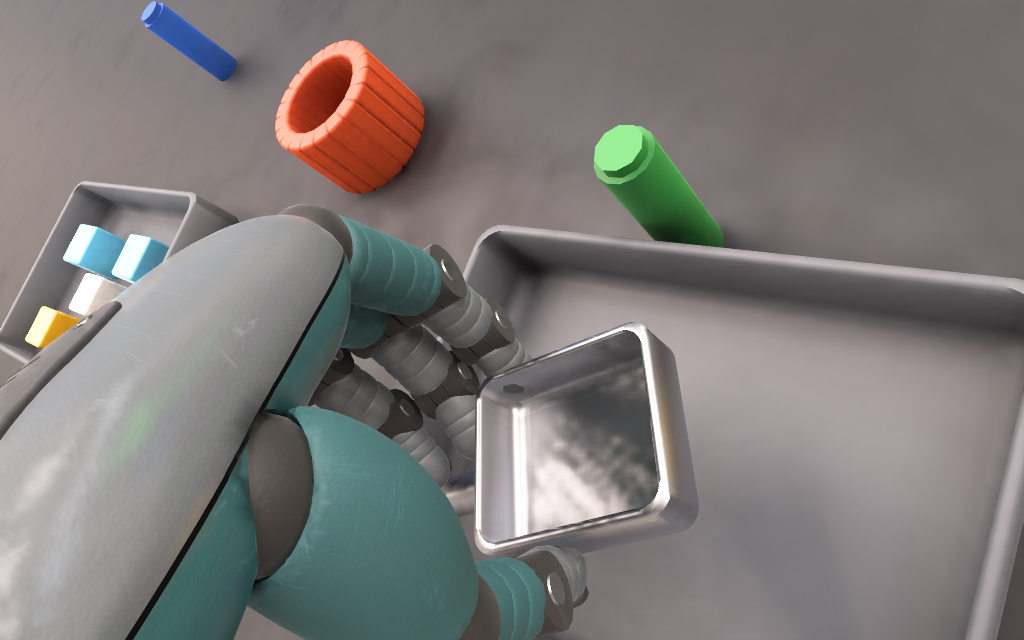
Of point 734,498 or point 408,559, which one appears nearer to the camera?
point 408,559

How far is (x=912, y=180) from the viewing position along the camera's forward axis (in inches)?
8.95

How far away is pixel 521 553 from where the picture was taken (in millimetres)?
179

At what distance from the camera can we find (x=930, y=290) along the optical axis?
0.604 feet

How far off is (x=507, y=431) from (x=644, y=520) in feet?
0.194

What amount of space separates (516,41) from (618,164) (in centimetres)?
18.0

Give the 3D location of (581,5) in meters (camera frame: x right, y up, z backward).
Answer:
(0.033, 0.149, -0.346)

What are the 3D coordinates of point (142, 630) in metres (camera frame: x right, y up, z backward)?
(-0.036, -0.030, -0.071)

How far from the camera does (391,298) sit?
6.38 inches

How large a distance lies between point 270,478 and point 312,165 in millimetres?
301

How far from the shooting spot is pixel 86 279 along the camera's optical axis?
46.7 cm

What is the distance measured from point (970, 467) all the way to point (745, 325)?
0.073 meters

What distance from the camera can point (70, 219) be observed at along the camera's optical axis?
0.526m

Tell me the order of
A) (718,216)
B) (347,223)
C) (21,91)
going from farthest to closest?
(21,91)
(718,216)
(347,223)

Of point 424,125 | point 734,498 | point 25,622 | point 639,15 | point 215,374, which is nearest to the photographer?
point 25,622

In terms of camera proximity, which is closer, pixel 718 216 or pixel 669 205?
pixel 669 205

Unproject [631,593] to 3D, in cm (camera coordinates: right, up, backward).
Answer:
(3.7, -8.4, -22.3)

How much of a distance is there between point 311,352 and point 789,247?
0.595 ft

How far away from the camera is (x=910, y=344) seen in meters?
0.205

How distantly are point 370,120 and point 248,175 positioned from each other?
5.93 inches

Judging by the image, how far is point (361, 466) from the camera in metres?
0.099

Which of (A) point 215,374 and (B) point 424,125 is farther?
(B) point 424,125

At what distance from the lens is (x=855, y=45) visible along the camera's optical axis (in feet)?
0.841
